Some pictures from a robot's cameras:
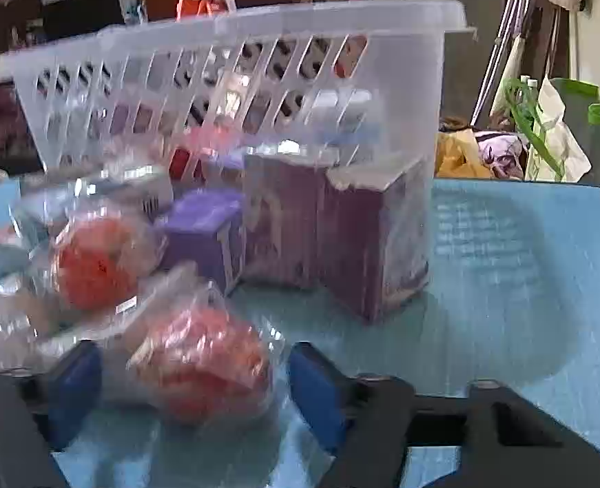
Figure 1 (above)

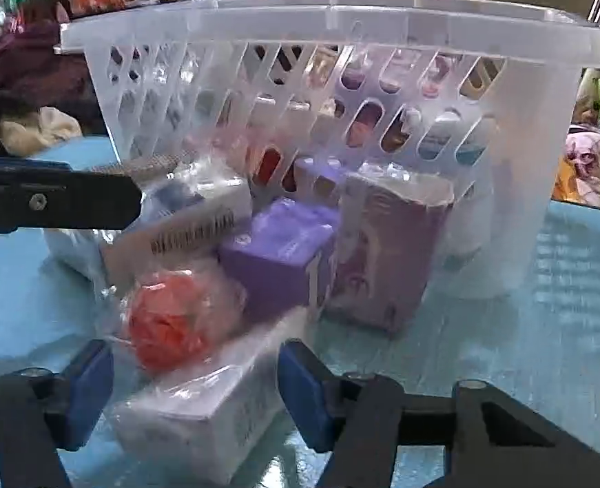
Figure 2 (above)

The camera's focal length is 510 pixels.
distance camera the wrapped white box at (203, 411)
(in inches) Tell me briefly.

4.8 inches or so.

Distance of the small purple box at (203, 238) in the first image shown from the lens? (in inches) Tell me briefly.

8.7 inches, roughly.

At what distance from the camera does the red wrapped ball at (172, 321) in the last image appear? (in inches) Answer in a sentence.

I'd estimate 5.6 inches.

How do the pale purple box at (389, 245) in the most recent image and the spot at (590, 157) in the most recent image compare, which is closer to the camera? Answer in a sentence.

The closer one is the pale purple box at (389, 245) in the most recent image.

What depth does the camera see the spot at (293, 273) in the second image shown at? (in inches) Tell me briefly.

7.8 inches or so.

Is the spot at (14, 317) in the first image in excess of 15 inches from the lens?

no

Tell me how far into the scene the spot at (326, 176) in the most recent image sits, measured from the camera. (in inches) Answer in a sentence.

Its depth is about 9.2 inches.

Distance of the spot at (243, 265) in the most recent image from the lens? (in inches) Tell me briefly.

About 7.9 inches from the camera.

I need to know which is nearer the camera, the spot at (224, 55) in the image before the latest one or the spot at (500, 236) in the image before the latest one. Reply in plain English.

The spot at (224, 55) in the image before the latest one, it seems.

